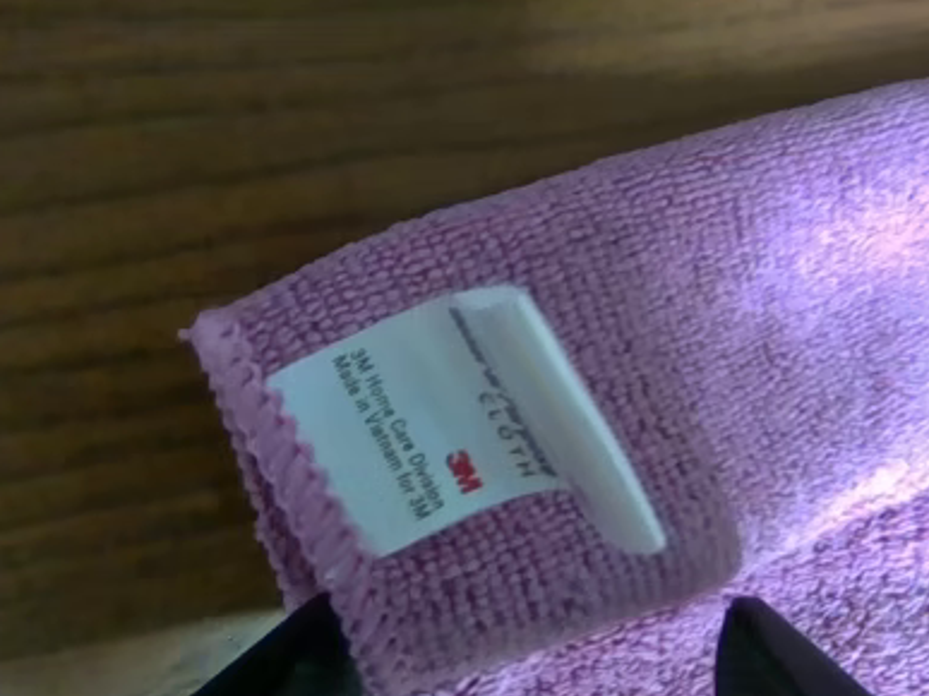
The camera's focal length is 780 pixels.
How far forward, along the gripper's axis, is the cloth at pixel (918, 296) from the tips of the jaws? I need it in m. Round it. about 0.04 metres
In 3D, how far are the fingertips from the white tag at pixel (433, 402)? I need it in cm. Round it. about 3 centimetres
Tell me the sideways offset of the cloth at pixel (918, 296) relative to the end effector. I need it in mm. 62 millimetres to the right
